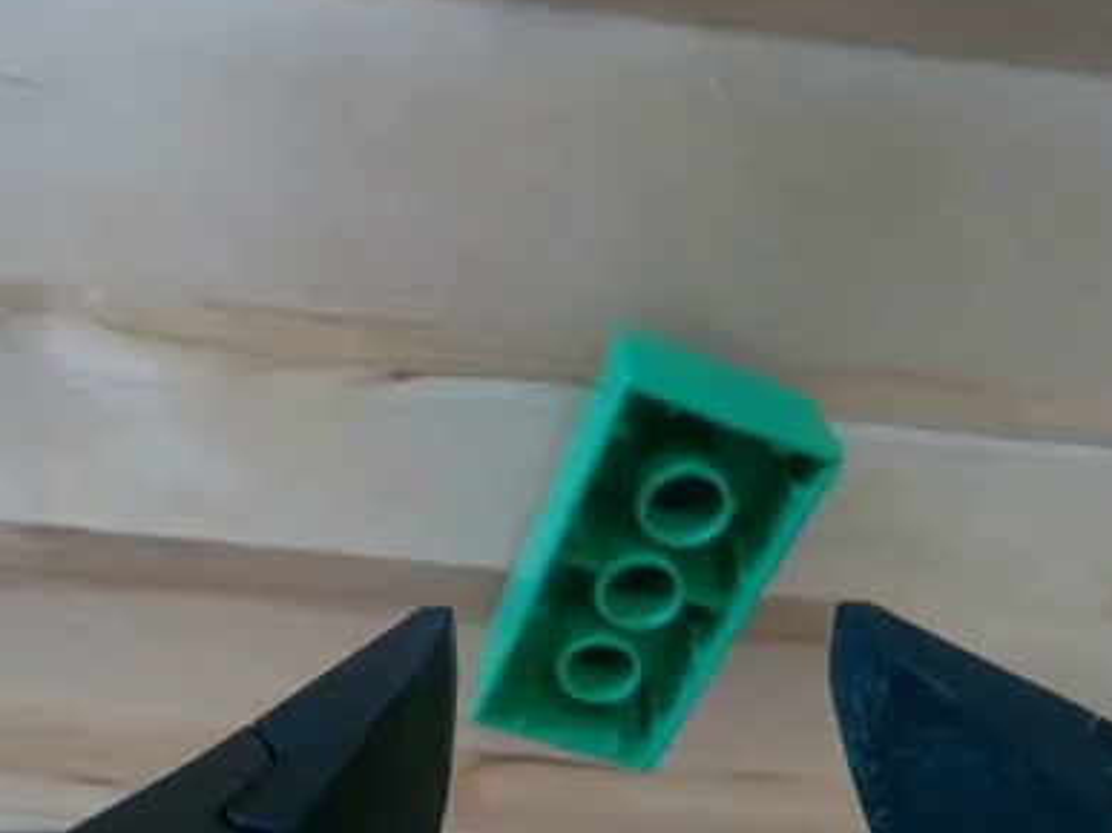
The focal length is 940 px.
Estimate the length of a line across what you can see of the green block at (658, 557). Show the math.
Physical size ~ 6.7 cm
Edge pixels: (575, 747), (740, 371)
Apparent size = sqrt((740 - 575)**2 + (747 - 371)**2) = 411 px
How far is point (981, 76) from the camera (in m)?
0.120
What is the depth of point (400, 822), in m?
0.081
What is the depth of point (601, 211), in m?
0.130
